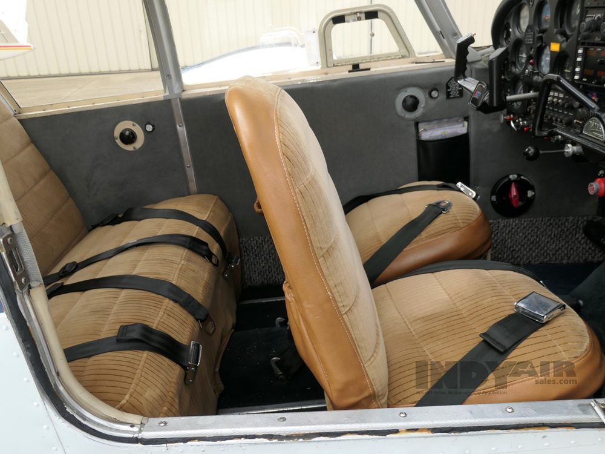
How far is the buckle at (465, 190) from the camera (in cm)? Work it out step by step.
Opposite edges: (456, 183), (478, 198)
True size: about 8.3 cm
Size in pixels = sqrt((478 - 456)^2 + (198 - 183)^2) = 27 px
Focal length: about 450 px
Depth = focal length * true size / size in pixels = 450 * 8.3 / 27 = 138.3 cm
